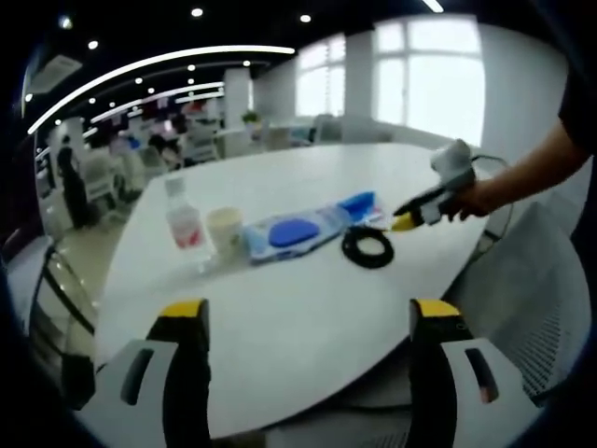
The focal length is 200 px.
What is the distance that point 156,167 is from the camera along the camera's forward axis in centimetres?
185.4

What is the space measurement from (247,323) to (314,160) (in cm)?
91.6

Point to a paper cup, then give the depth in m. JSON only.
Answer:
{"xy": [226, 231], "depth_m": 0.316}

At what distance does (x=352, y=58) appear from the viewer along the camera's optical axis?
8.194 ft

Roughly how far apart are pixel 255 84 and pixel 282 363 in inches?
280.00

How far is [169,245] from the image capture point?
0.377m

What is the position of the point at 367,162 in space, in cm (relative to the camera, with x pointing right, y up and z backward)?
(32.0, 30.1, -99.5)

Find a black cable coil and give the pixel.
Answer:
[367, 245]

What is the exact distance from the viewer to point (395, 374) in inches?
6.67

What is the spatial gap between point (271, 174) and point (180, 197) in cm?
57.4

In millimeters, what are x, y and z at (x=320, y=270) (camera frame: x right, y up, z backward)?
(23, -87, -335)

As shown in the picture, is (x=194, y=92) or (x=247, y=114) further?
(x=194, y=92)

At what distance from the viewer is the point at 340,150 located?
1.276 meters

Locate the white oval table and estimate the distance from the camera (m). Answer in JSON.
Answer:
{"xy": [307, 317], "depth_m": 0.253}

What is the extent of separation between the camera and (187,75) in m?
3.729

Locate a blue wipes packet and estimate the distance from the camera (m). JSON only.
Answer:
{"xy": [359, 203], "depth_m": 0.490}

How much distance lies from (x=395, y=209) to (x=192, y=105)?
19.322 ft

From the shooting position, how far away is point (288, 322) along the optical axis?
0.245 meters

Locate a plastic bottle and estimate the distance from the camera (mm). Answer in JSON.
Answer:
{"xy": [184, 219], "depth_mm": 264}

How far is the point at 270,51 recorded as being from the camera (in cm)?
388.6

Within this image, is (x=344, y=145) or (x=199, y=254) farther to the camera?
(x=344, y=145)

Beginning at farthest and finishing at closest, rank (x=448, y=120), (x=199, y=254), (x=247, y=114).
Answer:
(x=247, y=114) > (x=448, y=120) > (x=199, y=254)
